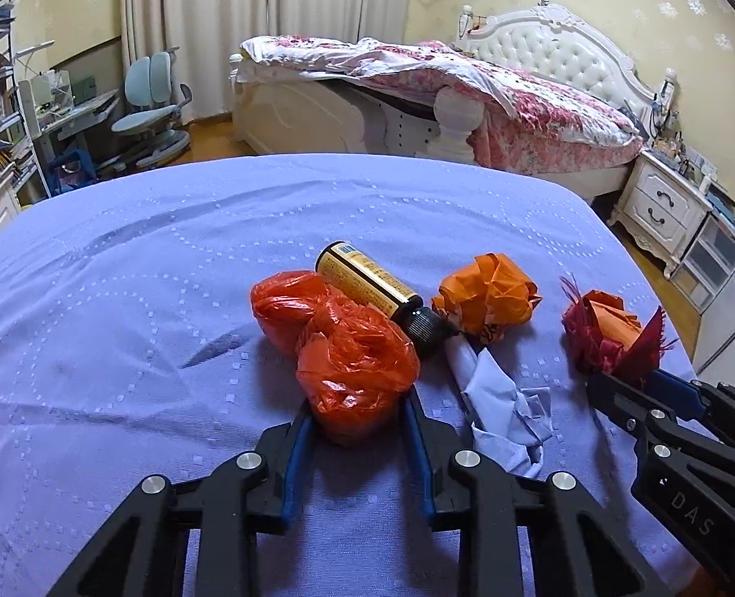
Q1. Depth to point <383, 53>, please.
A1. 61.8 cm

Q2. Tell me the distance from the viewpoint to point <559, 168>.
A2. 86.0 cm

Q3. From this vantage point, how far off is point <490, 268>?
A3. 12.8 cm

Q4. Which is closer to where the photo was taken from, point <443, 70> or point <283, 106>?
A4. point <443, 70>

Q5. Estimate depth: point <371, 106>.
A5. 70.6 cm

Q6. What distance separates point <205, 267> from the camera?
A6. 17.6 cm

